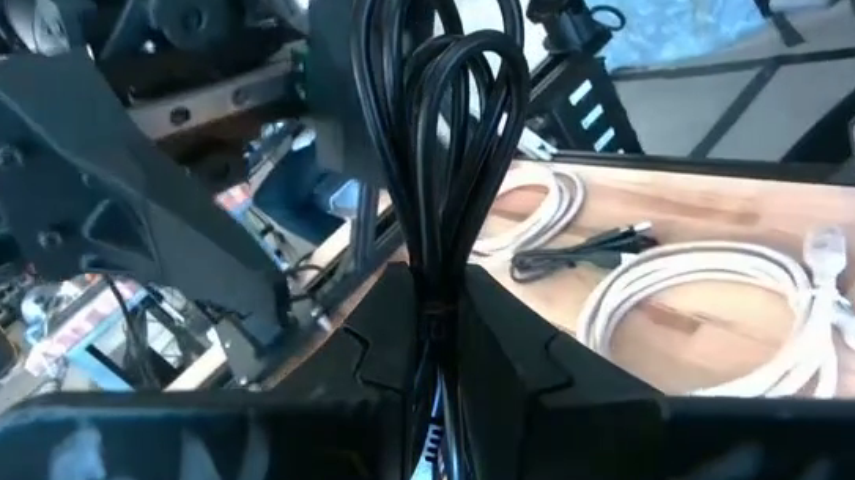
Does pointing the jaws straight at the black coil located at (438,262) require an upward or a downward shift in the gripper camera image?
up
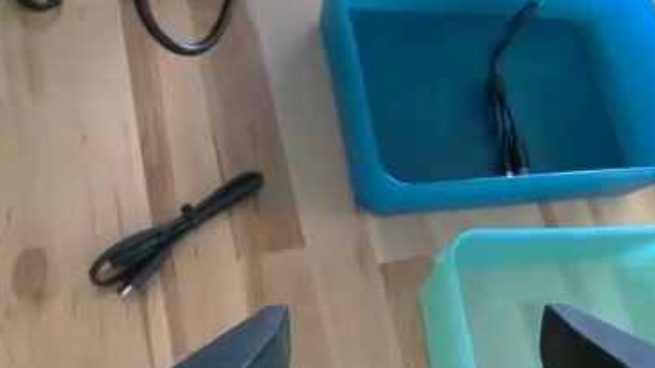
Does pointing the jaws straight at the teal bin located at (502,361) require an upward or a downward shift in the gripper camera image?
down
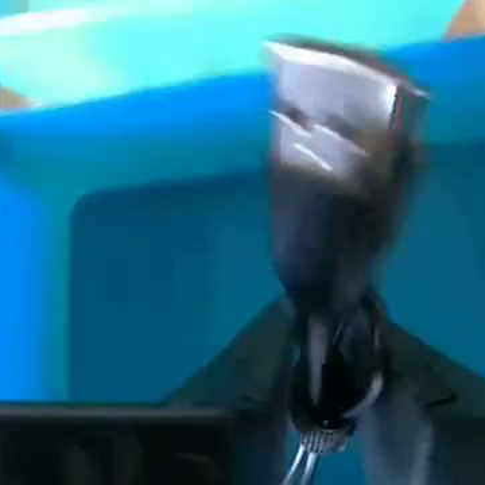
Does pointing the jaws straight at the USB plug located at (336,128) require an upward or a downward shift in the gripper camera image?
up
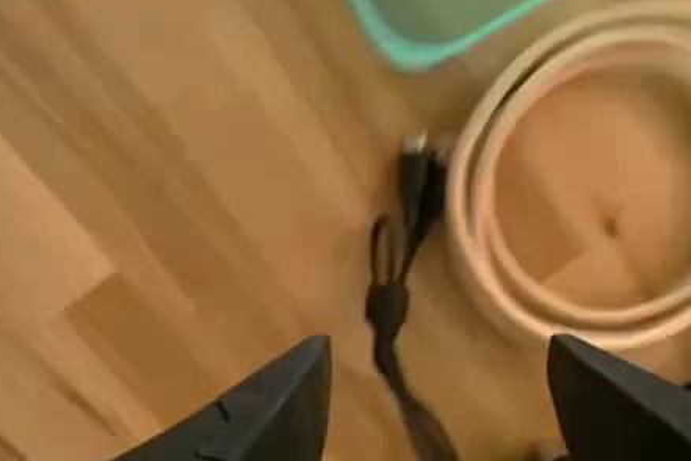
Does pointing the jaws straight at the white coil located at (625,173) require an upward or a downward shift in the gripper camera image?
up
